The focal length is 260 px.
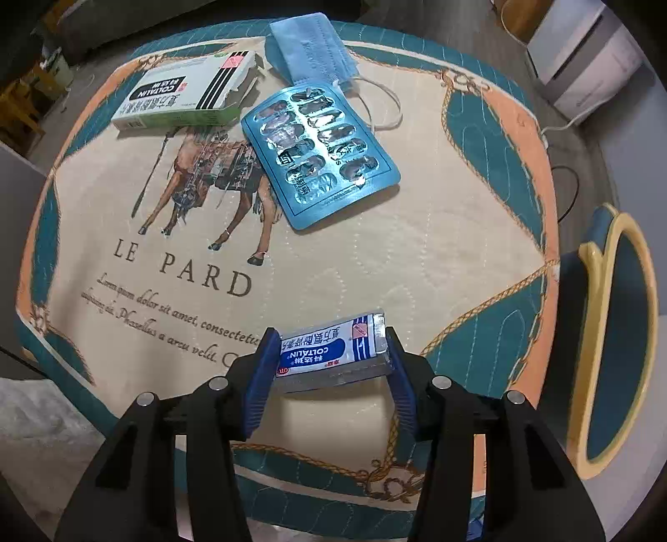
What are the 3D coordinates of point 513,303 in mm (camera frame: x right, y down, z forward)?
(109, 18, 124)

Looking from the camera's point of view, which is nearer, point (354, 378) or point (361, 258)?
point (354, 378)

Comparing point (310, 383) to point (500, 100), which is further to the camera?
point (500, 100)

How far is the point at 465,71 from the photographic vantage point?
0.152 m

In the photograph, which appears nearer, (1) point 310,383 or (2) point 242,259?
(1) point 310,383

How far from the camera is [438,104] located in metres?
0.151

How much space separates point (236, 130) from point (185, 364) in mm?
154

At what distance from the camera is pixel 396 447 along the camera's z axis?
0.110 meters

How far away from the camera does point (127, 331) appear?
0.403 feet

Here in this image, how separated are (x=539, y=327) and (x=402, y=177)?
13.1 centimetres

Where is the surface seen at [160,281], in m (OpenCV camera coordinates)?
(-0.103, 0.005, 0.131)

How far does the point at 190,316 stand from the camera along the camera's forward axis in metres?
0.128

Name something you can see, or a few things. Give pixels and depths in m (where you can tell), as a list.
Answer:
- blue face mask (310,51)
- horse-print cloth (417,250): 0.134 m
- white medicine box (188,93): 0.135 m
- blue blister pack (320,149): 0.135 m
- small blue-and-white sachet (329,350): 0.104 m

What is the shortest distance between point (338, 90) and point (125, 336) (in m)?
0.214

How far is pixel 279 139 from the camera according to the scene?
0.138m

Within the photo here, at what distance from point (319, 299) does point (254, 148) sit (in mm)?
101

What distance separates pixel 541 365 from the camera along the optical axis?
11.8 centimetres

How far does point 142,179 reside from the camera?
5.65 inches
